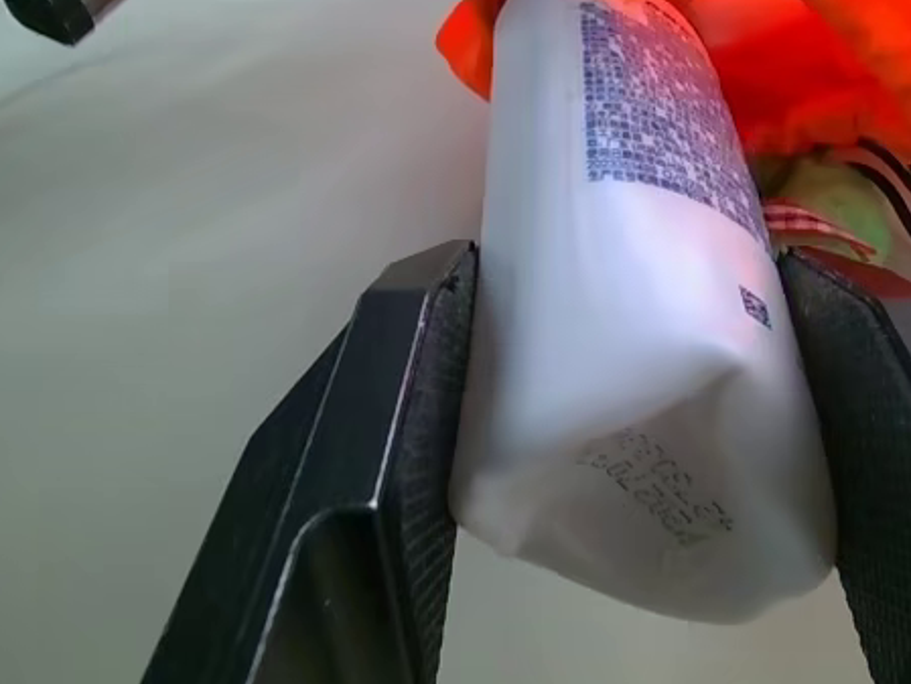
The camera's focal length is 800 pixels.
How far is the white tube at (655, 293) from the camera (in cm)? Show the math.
True span ≈ 3.3 cm
Edge pixels: (479, 276), (788, 306)
Apparent span = sqrt((788 - 479)^2 + (306 - 276)^2) = 310 px
Distance from the camera = focal length * true span / apparent span = 800 * 3.3 / 310 = 8.5 cm
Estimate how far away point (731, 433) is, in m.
0.07
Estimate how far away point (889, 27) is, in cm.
11.4
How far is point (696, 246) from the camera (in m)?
0.08
